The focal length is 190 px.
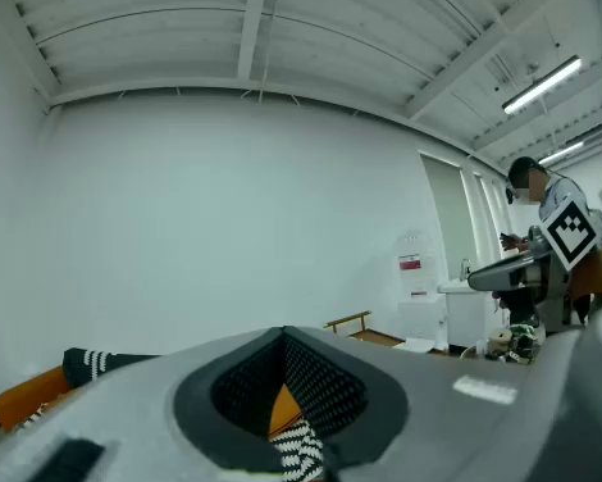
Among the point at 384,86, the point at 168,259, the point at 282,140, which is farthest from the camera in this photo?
the point at 384,86

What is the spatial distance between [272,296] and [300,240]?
1.447 ft

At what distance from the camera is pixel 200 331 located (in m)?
1.040

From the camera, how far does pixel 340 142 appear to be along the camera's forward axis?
1.724 m

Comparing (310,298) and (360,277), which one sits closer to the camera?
(310,298)

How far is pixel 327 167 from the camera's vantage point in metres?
1.601

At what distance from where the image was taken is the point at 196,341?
101.7 cm

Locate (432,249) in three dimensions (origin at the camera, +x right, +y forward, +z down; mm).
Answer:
(992, 1345, 67)

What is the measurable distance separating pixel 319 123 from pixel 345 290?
1.519 m

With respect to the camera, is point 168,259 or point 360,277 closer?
point 168,259

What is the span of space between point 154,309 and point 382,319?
1691 mm

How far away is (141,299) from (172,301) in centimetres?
20.4

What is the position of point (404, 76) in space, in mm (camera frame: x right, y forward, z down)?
(1150, 1573, -1720)

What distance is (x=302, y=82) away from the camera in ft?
4.906

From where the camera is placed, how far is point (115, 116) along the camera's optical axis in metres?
1.007

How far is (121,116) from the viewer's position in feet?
3.366

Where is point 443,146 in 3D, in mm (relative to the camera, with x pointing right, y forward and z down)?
(2322, 2593, -1468)

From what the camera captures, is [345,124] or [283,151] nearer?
[283,151]

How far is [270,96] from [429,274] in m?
2.034

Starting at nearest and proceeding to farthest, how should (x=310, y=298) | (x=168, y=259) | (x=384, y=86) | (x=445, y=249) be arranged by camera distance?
(x=168, y=259)
(x=310, y=298)
(x=384, y=86)
(x=445, y=249)

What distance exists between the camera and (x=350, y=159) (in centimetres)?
172.0

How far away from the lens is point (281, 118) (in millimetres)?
1545

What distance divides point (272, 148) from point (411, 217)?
4.993 feet
